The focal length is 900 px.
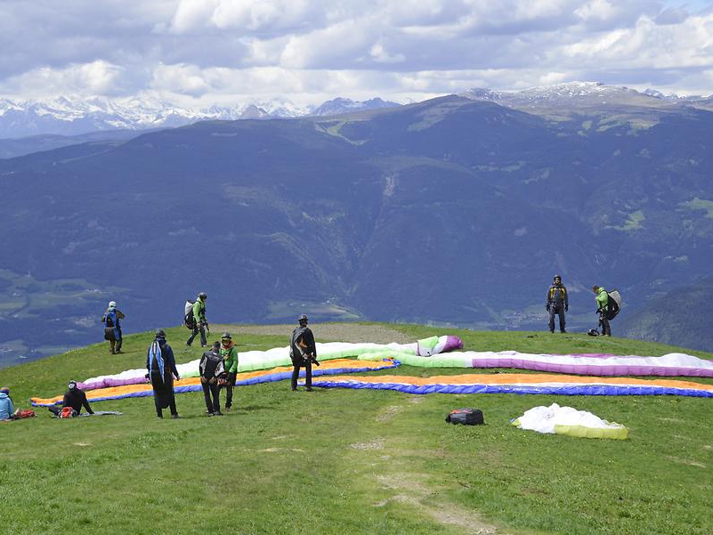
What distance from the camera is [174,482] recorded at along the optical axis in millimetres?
24501

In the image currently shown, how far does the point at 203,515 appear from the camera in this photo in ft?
71.7

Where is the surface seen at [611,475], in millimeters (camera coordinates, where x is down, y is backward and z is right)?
(6545, -28316, 8024)

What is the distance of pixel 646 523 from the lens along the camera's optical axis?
24067 millimetres

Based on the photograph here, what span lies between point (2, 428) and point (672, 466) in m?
26.8

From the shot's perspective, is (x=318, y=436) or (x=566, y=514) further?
(x=318, y=436)

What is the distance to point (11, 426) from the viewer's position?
1519 inches

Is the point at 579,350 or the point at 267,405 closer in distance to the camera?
the point at 267,405

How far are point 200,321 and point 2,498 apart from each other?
120 ft

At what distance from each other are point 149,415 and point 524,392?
17.2 meters

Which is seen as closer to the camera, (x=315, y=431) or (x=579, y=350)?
(x=315, y=431)

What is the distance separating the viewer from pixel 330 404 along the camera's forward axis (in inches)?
1602

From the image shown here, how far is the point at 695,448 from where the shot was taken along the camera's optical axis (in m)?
33.2

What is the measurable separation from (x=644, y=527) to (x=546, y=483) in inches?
142

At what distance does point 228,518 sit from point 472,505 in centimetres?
670

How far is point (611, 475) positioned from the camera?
28316 millimetres

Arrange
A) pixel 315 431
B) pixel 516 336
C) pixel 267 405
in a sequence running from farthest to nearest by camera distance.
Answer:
pixel 516 336, pixel 267 405, pixel 315 431

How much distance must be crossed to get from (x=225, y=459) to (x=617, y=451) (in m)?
13.8

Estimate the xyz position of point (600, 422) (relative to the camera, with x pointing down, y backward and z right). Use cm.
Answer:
(585, -3406, 921)

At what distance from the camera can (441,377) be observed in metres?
46.3

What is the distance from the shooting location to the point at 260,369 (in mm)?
50612

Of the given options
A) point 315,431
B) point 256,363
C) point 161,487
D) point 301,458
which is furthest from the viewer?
point 256,363

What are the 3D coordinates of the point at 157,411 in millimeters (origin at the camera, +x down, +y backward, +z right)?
(6071, -37997, -8389)
